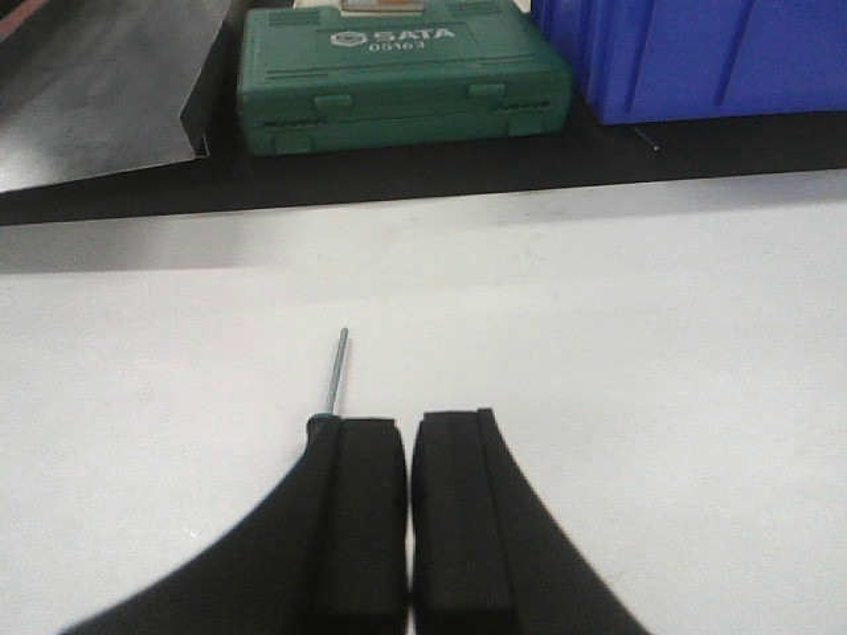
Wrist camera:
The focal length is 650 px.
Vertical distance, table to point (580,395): 0 inches.
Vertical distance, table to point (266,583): 11 inches.
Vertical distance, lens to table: 14 inches.
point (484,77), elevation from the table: 4 inches.
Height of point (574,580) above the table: 11 inches.
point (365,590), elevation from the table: 11 inches.
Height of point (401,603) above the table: 11 inches.
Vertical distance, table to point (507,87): 4 inches.
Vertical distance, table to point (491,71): 4 inches.
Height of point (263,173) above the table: 1 inch.
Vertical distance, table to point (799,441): 0 inches.
